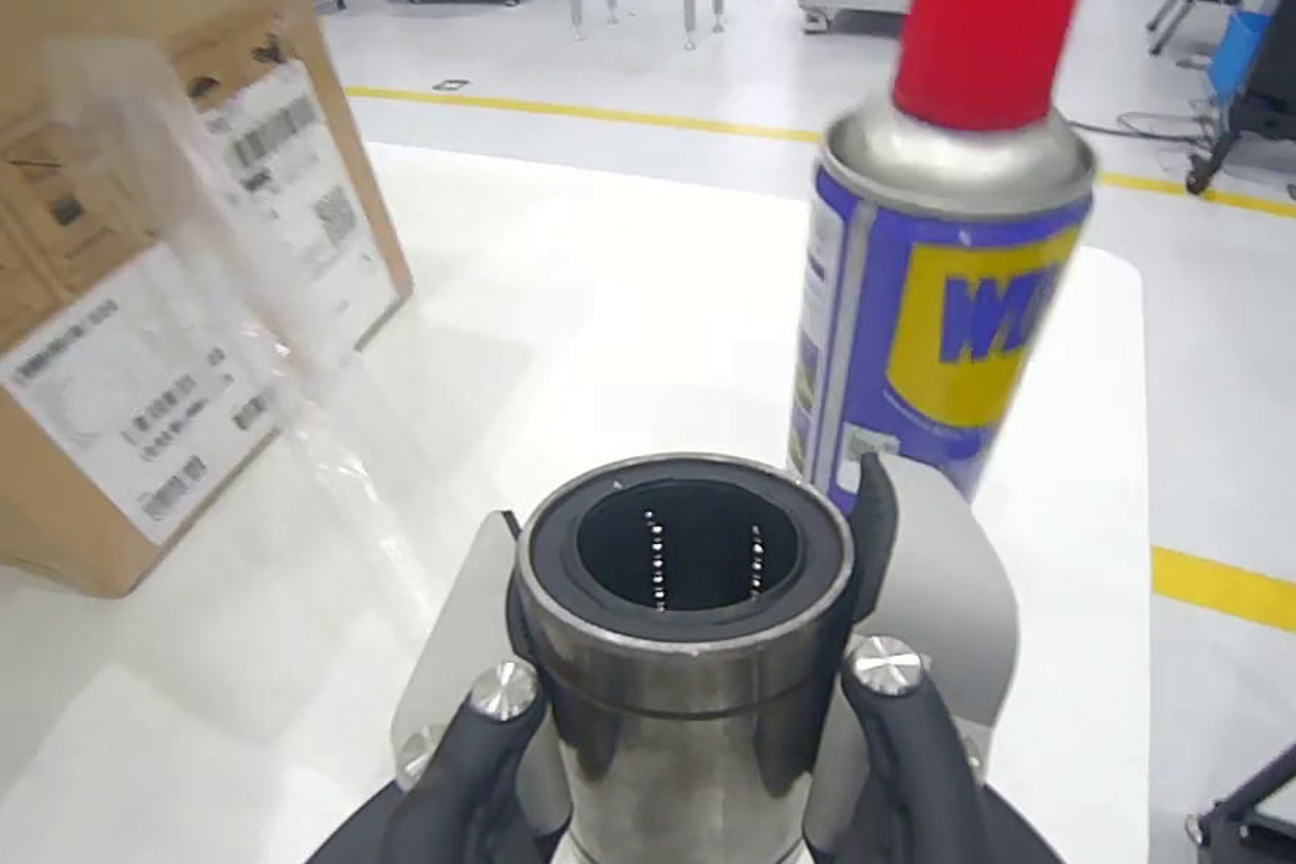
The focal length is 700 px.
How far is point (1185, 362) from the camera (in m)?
1.365
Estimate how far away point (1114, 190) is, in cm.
190.0
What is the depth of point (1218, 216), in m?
1.773
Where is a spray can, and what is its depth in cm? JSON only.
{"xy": [954, 188], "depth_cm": 14.1}
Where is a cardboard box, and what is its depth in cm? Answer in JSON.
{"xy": [2, 390], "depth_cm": 21.6}
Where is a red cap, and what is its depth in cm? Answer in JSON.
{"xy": [994, 3], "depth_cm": 12.2}
